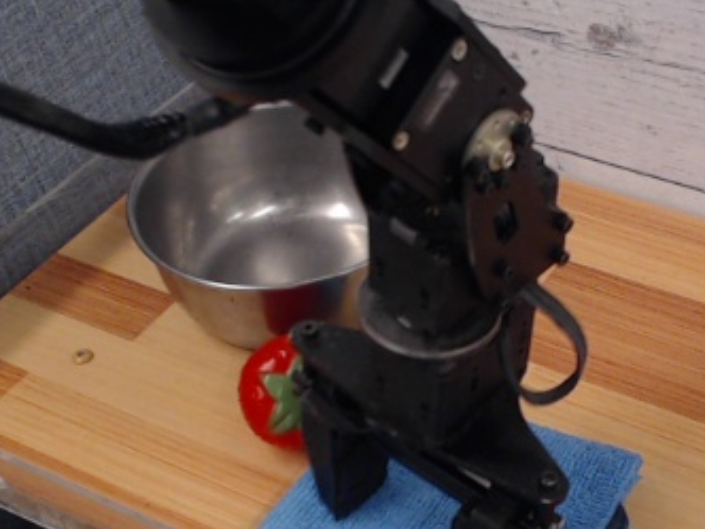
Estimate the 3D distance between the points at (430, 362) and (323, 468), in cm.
9.1
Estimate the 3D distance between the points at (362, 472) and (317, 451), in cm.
2.5
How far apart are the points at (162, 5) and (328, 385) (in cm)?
18.8
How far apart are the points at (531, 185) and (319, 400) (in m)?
0.120
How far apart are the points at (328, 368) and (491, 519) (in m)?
0.068
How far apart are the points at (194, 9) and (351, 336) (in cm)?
18.5
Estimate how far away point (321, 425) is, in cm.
40.2
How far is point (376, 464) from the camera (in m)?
0.441
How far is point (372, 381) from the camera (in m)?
0.375
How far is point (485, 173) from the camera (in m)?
0.295
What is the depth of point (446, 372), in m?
0.353
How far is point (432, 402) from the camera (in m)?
0.363
